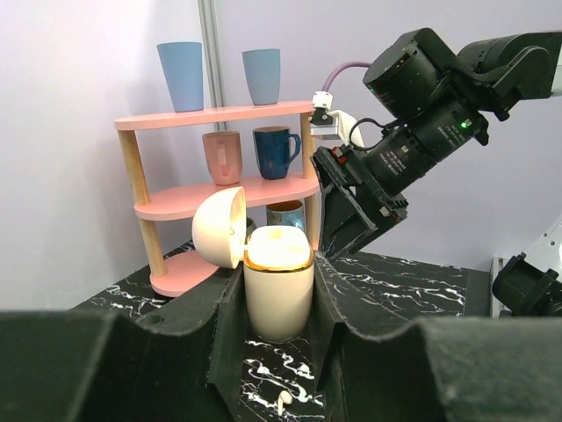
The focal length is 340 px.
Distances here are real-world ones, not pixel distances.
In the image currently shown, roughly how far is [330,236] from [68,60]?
61.4cm

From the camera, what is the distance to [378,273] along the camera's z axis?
0.74 meters

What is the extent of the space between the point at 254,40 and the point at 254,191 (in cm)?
40.9

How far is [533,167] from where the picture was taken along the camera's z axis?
674 millimetres

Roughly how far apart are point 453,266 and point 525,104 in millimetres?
354

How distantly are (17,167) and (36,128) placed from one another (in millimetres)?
76

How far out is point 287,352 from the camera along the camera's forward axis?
0.55 metres

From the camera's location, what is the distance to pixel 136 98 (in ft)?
2.53

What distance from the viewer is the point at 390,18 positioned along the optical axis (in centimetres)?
70.0

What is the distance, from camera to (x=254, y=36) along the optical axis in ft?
2.79

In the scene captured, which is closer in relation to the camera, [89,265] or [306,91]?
[89,265]

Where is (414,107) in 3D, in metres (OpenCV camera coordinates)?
(0.123, -0.099, 0.317)

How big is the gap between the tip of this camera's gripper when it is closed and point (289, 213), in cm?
58.0

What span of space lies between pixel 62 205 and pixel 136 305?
0.802 ft

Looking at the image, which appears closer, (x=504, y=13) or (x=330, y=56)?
(x=504, y=13)

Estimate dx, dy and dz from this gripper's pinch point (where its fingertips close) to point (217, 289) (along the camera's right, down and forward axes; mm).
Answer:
(-16, 2, -52)

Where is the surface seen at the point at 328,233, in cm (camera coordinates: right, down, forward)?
(4.9, 2.0, 36.2)

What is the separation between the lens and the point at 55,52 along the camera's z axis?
2.014ft

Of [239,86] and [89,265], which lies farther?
[239,86]

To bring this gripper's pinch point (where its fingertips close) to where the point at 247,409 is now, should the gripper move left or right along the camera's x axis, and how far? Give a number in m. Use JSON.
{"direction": "left", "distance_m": 0.045}

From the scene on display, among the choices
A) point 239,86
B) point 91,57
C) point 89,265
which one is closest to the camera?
point 91,57

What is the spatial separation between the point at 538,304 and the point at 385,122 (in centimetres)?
48.2

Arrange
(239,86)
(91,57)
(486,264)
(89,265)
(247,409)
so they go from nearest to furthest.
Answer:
(247,409), (91,57), (89,265), (486,264), (239,86)

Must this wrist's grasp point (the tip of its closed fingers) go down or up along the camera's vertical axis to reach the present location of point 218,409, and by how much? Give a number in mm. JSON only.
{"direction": "down", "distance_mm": 19}

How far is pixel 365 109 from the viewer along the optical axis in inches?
30.82

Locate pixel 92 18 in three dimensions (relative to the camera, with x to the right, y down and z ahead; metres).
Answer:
(-0.372, -0.385, 0.663)

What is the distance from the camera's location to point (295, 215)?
0.73 metres
